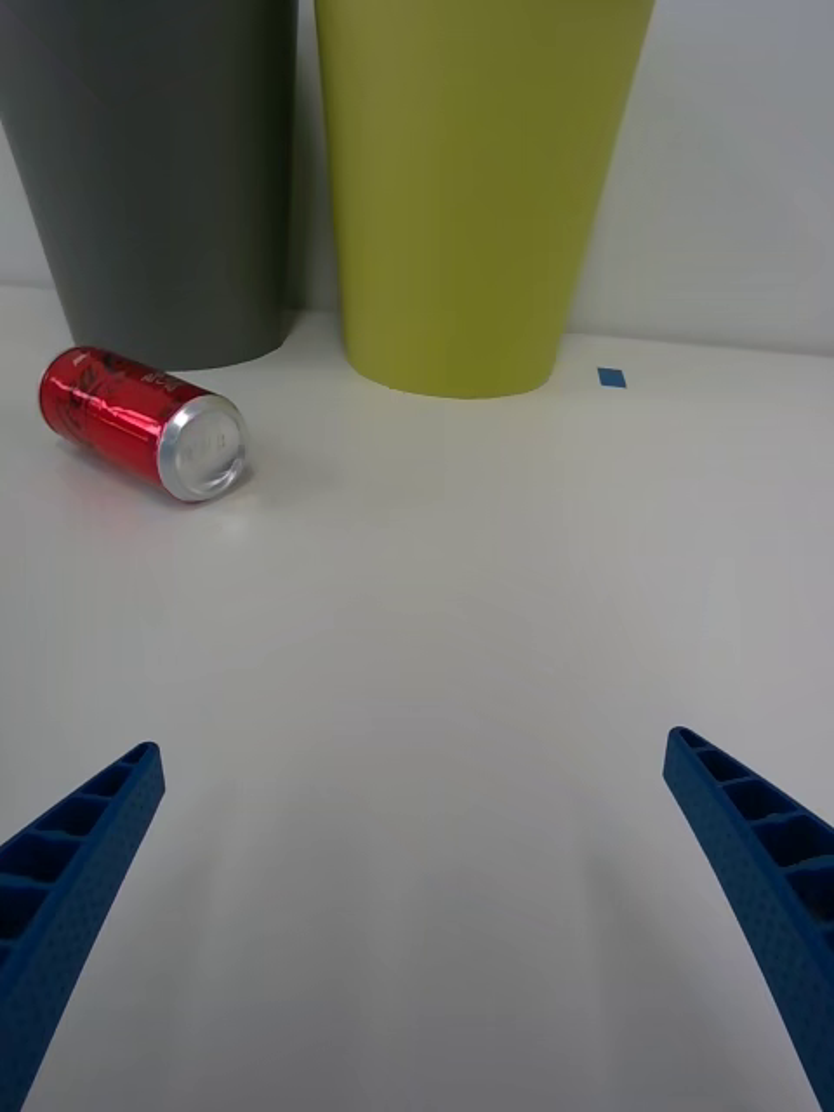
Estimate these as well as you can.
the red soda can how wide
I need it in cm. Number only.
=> 4.9
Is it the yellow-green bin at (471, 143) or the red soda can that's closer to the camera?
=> red soda can
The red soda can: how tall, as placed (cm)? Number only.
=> 5.2
